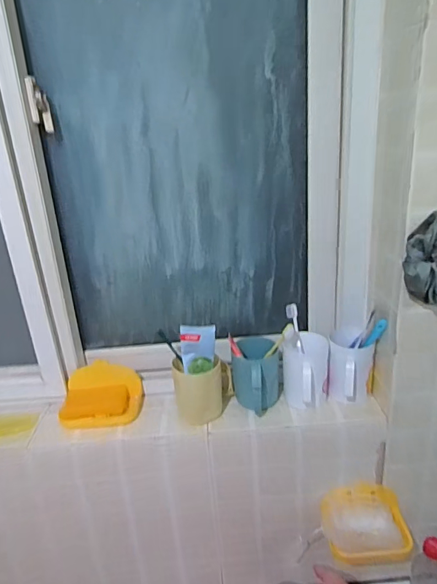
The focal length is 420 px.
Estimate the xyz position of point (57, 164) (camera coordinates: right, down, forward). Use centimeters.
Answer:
(-27.2, -21.4, 71.2)

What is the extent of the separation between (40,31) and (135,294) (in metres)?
0.445

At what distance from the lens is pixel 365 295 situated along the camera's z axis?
2.414 feet

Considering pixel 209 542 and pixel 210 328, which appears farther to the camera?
pixel 209 542

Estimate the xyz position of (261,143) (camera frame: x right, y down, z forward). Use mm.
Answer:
(72, -248, 707)

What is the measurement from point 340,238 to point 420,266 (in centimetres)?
20.4

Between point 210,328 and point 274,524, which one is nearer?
point 210,328

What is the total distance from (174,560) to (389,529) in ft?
1.261

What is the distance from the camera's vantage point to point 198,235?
30.10 inches

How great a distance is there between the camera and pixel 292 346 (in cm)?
75.4

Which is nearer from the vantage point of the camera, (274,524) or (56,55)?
(56,55)

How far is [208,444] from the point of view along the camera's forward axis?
2.329ft

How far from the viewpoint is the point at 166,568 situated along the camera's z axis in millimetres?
790

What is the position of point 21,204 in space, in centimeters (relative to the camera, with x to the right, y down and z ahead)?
(-31.1, -13.8, 66.9)

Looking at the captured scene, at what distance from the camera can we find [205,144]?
0.704 m

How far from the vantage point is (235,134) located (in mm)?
698

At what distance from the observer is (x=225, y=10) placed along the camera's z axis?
24.93 inches

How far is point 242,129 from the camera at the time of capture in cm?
69.6

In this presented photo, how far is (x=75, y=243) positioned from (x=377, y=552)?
0.729 m

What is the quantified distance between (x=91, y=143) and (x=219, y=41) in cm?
26.0

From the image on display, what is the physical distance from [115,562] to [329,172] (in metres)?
0.808
